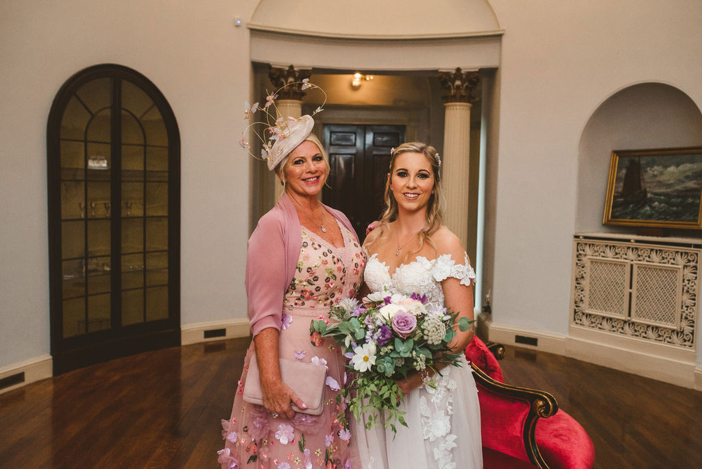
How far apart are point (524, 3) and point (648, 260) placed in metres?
3.18

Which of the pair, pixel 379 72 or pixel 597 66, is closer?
pixel 597 66

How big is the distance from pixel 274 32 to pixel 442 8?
2164 millimetres

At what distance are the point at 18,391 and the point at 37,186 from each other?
180cm

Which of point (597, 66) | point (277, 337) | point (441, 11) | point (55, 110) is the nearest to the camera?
point (277, 337)

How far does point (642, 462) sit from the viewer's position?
132 inches

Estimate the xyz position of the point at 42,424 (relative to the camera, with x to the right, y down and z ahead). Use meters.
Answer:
(-2.30, 1.41, 3.72)

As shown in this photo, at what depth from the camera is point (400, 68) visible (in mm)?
6559

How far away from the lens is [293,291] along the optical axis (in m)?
2.09

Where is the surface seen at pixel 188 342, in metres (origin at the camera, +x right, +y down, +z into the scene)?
(-1.92, 1.28, 5.95)

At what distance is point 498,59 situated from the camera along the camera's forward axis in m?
6.13

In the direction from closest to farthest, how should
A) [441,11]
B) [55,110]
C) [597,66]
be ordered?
1. [55,110]
2. [597,66]
3. [441,11]

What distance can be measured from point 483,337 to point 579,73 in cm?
333

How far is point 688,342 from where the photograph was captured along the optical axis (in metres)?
4.86

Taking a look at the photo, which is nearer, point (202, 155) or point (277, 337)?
point (277, 337)

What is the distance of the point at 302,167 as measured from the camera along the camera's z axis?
213 centimetres

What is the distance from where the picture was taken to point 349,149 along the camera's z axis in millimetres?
8711

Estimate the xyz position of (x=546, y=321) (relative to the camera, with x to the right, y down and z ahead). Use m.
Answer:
(2.31, 1.03, 5.93)

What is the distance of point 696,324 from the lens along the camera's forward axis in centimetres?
475

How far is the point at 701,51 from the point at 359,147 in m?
5.07

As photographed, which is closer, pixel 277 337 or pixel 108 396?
pixel 277 337

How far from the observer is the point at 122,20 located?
5.16m

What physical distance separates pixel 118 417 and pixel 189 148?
3088 millimetres
